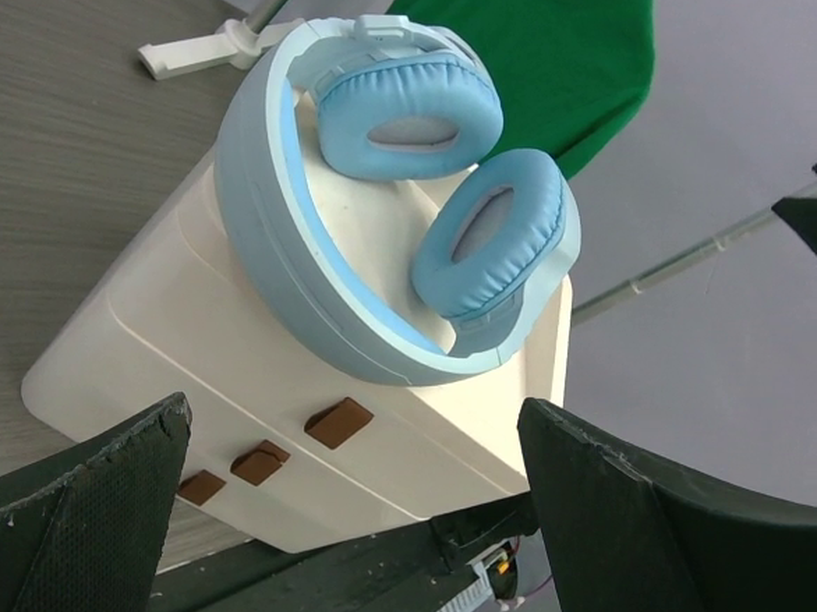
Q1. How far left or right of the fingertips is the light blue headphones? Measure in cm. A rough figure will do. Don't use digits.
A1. right by two centimetres

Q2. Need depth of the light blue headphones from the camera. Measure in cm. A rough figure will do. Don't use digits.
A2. twenty-six centimetres

